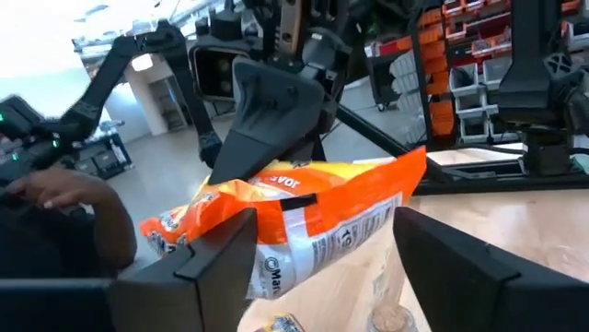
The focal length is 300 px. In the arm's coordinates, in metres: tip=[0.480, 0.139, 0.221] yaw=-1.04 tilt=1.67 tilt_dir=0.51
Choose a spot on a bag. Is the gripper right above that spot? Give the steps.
Bag: pixel (312, 216)
Where the gripper would land: (327, 224)
Offset right in the image ≈ -0.004 m
Offset up in the image ≈ 0.000 m
Image right, in the arm's axes = (cos(yaw), sin(yaw)) = (cos(-1.04), sin(-1.04)) = (0.506, -0.862)
Image up, in the arm's axes = (-sin(yaw), cos(yaw)) = (0.862, 0.506)
Move = offset right × image right + offset up × image up = -0.004 × (0.506, -0.862) + 0.000 × (0.862, 0.506) = (-0.002, 0.003) m
Goal = tip + move = (0.480, 0.139) + (-0.002, 0.003) = (0.478, 0.142) m
Length of the move = √((-0.002)² + 0.003²) = 0.004 m
Lined up (within 0.02 m)? 0.004 < 0.02, so yes
